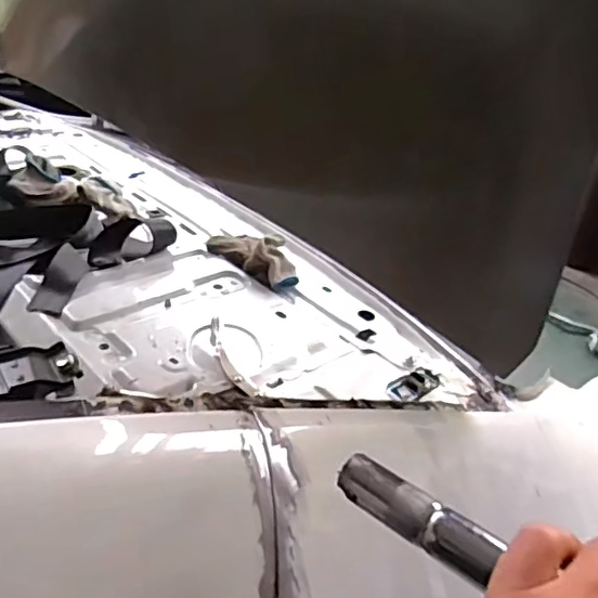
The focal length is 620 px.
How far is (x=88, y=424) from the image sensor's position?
0.985 feet

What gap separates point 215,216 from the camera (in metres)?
1.010

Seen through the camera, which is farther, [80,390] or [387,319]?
[387,319]

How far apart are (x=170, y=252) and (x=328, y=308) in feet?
0.796

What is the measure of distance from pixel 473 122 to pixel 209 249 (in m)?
0.463

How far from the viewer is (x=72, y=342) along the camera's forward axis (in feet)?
2.220

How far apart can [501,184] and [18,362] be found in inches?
19.85

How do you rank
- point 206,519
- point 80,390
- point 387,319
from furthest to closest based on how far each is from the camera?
point 387,319 > point 80,390 > point 206,519

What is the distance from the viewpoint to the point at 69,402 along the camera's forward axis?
0.319 meters

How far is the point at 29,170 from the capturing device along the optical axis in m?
0.942

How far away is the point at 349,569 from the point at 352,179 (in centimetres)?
37.7

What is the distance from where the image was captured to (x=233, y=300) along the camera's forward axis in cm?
78.6

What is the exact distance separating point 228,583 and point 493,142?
0.399 meters

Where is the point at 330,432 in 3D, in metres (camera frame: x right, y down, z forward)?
(0.021, 0.087, 0.415)

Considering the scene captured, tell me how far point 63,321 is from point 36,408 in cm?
42.3

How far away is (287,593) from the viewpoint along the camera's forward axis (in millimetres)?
355

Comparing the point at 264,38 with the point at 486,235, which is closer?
the point at 486,235

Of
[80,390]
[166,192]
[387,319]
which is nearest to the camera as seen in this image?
[80,390]

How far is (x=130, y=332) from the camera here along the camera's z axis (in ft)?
2.308

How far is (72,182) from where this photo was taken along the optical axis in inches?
36.92

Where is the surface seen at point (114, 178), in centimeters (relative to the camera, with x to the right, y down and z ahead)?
(-34.4, -22.5, 112.0)

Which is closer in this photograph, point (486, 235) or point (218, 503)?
point (218, 503)

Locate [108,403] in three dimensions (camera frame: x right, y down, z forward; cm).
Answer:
(-10.5, 5.7, 33.9)
